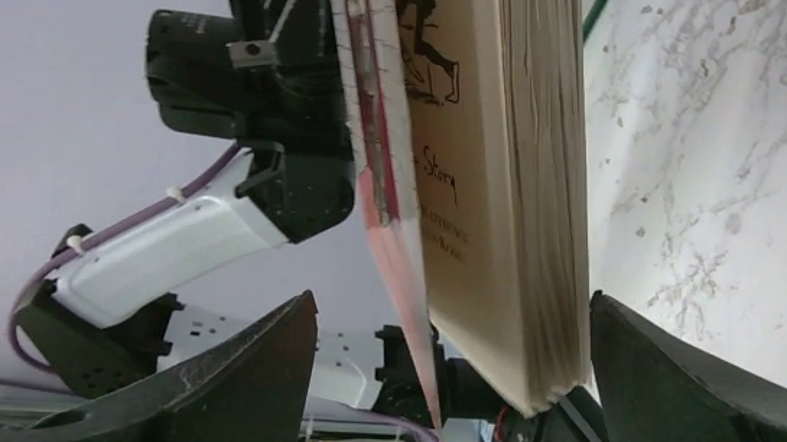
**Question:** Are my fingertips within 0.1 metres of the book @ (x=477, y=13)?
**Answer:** yes

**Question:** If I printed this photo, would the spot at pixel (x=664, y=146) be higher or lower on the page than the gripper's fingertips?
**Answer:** higher

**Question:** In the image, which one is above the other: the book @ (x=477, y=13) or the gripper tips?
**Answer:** the book @ (x=477, y=13)

